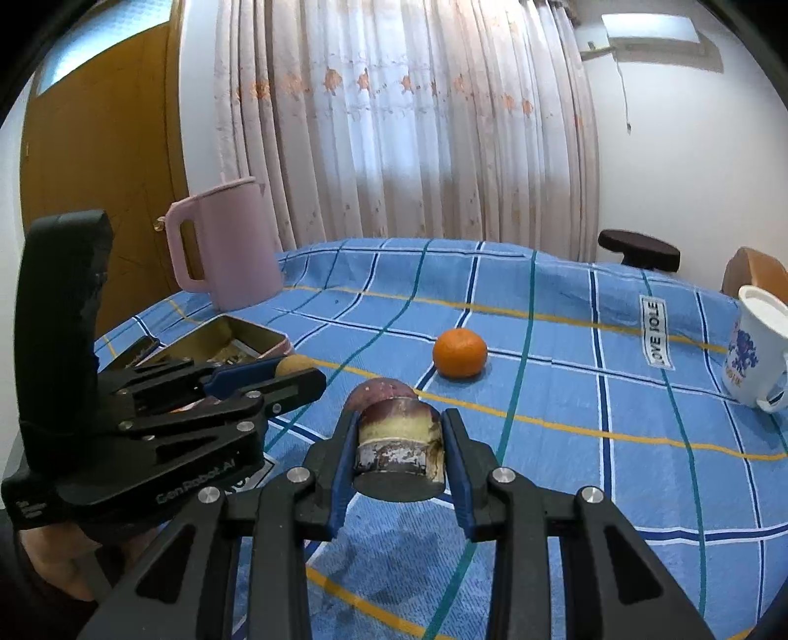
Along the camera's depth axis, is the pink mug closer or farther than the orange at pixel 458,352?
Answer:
farther
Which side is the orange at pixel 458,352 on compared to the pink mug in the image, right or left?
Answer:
right
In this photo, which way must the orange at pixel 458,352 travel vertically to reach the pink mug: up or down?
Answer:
up
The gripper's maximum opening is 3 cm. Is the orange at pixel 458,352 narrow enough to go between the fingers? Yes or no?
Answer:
no
